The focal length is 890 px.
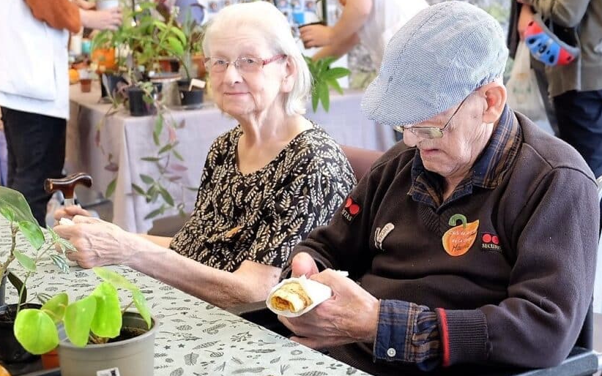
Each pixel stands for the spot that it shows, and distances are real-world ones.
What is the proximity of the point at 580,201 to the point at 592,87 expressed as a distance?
7.96 feet

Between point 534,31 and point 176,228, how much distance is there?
5.31ft

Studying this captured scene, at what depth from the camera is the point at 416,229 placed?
1.56 m

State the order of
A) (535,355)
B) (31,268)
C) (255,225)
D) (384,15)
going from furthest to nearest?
(384,15) → (255,225) → (535,355) → (31,268)

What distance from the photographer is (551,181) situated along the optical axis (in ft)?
4.53

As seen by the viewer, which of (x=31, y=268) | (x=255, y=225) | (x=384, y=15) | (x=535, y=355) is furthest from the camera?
(x=384, y=15)

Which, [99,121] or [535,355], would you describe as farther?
[99,121]

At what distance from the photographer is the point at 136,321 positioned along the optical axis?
1022mm

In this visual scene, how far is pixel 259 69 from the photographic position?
2.10 meters

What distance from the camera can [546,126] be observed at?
4.30 meters

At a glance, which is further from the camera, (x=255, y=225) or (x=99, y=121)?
(x=99, y=121)

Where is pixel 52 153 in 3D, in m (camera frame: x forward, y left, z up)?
(3.36, 0.95, 0.13)

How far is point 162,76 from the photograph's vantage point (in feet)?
11.5

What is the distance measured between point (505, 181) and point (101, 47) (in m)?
2.69

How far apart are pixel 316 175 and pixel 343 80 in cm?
292

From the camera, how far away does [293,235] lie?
1.88m

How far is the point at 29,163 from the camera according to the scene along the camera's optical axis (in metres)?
3.32

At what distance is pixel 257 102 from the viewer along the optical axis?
6.87 feet

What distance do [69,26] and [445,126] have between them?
212cm

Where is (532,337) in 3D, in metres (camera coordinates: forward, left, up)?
(1.29, -0.33, -0.22)

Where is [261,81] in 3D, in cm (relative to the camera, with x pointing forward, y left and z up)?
(210, 9, 25)

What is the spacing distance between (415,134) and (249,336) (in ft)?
1.52

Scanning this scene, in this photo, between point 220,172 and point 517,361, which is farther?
point 220,172
